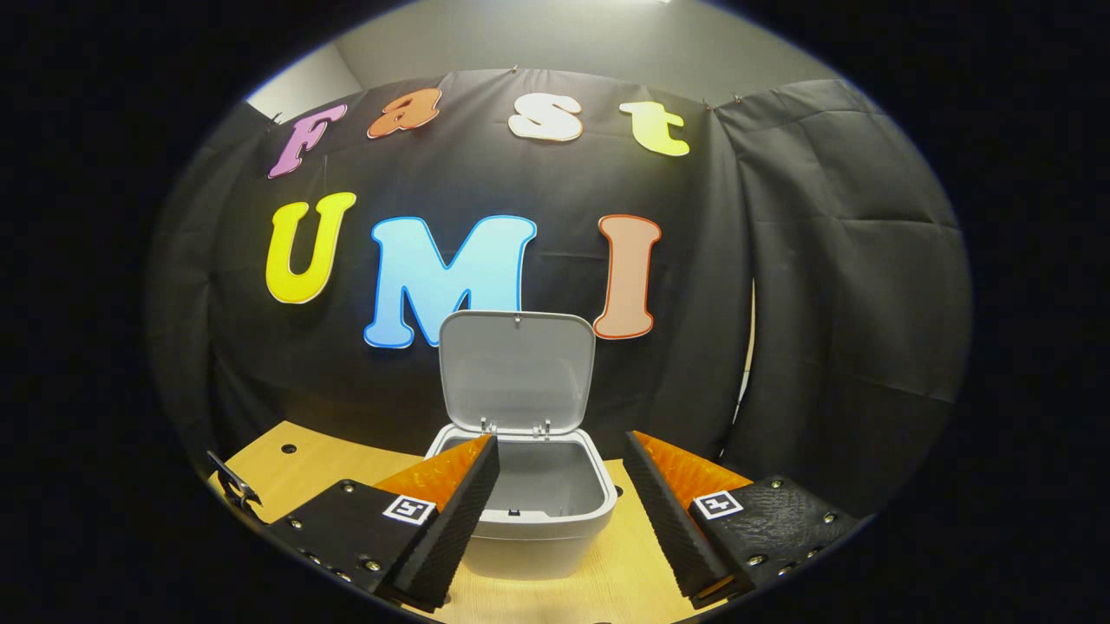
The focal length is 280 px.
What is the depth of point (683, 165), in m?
0.59
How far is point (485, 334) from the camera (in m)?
0.32
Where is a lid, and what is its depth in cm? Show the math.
Location: (514, 354)
Endpoints: (441, 369), (591, 374)
Size in the image = sqrt((591 - 441)^2 + (374 - 369)^2) = 150 px
True size ≈ 19.1 cm
Distance = focal length * true size / size in the image = 280 * 19.1 / 150 = 35.7 cm
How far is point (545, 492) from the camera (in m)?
0.39
